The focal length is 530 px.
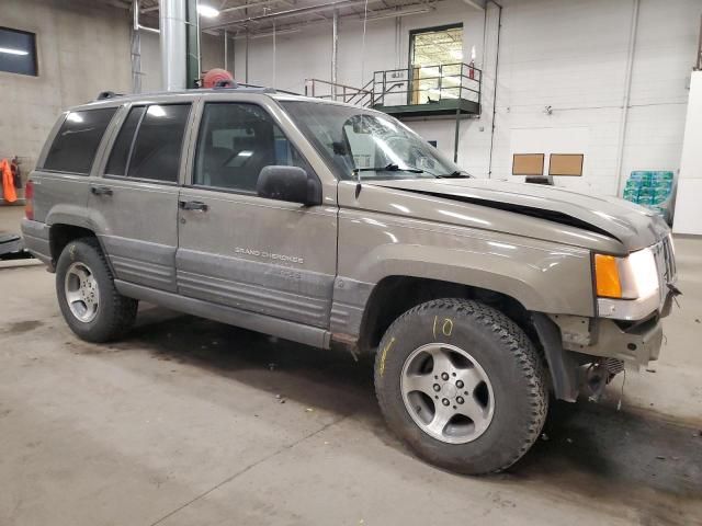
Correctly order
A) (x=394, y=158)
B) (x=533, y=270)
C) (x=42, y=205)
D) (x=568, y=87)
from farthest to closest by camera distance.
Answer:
(x=568, y=87)
(x=42, y=205)
(x=394, y=158)
(x=533, y=270)

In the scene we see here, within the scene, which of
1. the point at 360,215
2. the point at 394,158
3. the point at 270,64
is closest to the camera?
the point at 360,215

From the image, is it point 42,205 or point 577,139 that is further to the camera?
point 577,139

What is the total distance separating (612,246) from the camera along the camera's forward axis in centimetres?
215

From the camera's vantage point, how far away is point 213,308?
339 cm

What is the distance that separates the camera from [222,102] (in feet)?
11.1

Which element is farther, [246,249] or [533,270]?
[246,249]

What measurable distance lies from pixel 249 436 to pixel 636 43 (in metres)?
15.6

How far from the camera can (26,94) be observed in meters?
16.7

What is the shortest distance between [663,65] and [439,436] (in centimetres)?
1508

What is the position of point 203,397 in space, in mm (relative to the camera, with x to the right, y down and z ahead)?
(-922, 840, 3320)

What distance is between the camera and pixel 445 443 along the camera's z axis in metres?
2.54

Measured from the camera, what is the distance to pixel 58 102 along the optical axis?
17547 mm

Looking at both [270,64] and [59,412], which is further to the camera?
[270,64]

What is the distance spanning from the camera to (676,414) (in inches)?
130

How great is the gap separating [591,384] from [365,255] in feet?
4.07

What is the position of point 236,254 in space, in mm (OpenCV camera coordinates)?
(-693, -50, 3211)

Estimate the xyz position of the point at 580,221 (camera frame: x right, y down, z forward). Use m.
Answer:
(0.98, -0.17, 2.26)

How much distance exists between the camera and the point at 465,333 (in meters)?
2.43

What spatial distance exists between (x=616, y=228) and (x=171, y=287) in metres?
2.72

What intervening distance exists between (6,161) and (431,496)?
59.1 feet

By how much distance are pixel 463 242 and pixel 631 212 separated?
939 millimetres

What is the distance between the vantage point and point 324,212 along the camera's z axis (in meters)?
2.83
